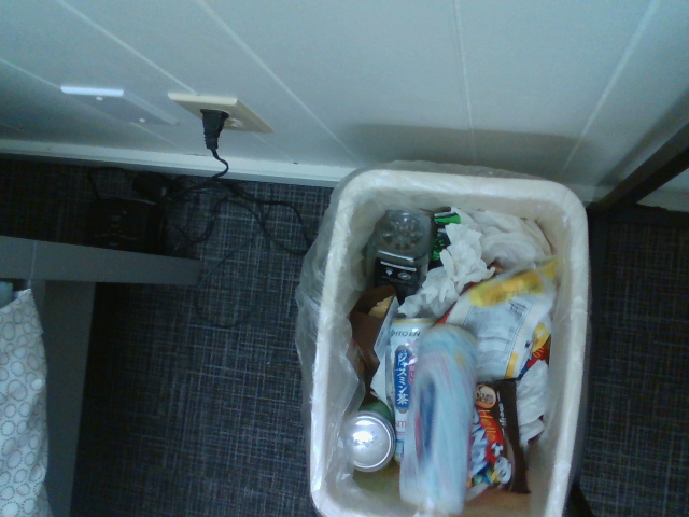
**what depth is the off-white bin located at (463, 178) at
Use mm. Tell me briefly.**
The z-distance from the camera to the off-white bin located at (463, 178) is 648 millimeters.

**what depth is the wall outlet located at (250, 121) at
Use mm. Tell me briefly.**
The z-distance from the camera to the wall outlet located at (250, 121) is 763 millimeters.

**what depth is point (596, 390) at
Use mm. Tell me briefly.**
The z-distance from the camera to point (596, 390) is 915 millimeters.

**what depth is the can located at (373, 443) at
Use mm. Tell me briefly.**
The z-distance from the camera to the can located at (373, 443) is 693 millimeters.

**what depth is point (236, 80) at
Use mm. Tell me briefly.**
The z-distance from the camera to point (236, 80) is 632 millimeters.

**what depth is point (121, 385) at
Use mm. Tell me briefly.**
The z-distance from the camera to point (121, 385) is 1109 millimeters.

